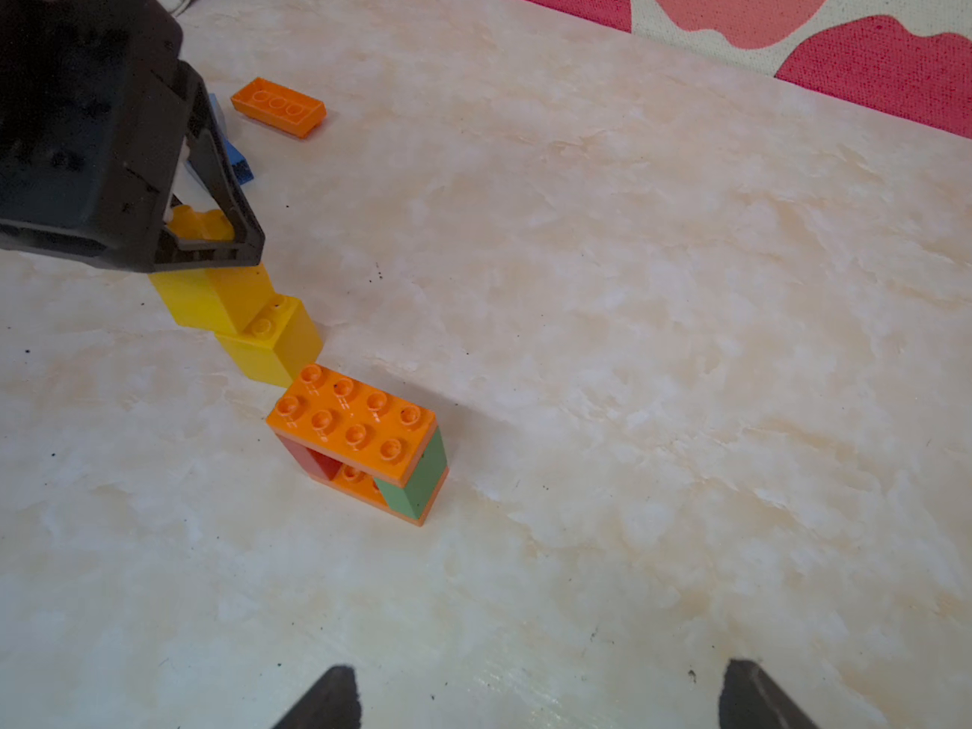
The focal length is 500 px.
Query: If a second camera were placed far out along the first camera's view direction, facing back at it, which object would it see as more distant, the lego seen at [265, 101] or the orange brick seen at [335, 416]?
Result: the orange brick
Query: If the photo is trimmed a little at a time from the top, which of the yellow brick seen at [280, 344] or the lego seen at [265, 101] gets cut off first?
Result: the lego
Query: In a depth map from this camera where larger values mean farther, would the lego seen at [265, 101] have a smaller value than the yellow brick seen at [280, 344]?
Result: no
